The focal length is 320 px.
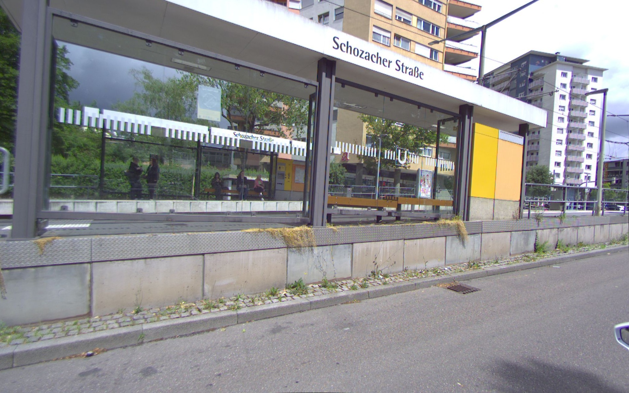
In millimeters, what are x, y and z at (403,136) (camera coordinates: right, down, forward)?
(8420, -5912, 31543)

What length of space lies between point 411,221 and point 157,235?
4373 millimetres

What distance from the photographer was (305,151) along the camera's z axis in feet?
18.4

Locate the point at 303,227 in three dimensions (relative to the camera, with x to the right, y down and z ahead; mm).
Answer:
(-200, 425, 4910)

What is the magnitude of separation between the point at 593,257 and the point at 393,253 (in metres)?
6.06

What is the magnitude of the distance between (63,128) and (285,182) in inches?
881

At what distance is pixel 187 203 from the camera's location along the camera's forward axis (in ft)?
40.6

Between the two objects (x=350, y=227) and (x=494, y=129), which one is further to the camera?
(x=494, y=129)

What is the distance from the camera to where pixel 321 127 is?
5.09 metres

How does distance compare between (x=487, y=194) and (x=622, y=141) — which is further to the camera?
(x=622, y=141)

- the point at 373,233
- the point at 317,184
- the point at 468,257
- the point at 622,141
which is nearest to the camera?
the point at 317,184

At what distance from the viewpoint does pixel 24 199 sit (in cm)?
329

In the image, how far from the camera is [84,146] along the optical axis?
95.2ft

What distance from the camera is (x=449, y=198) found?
6.92 metres

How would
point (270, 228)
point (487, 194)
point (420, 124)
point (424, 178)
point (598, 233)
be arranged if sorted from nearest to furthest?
point (270, 228) → point (487, 194) → point (420, 124) → point (598, 233) → point (424, 178)

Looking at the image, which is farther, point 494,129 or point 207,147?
point 207,147

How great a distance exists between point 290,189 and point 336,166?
1332cm

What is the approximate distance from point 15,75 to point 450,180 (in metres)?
7.05

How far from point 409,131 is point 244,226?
1181 inches

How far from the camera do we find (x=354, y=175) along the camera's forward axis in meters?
34.4

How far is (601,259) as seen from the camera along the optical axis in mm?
7881

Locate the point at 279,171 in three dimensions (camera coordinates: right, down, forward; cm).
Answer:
(-193, -138, 1663)

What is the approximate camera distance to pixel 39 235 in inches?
139
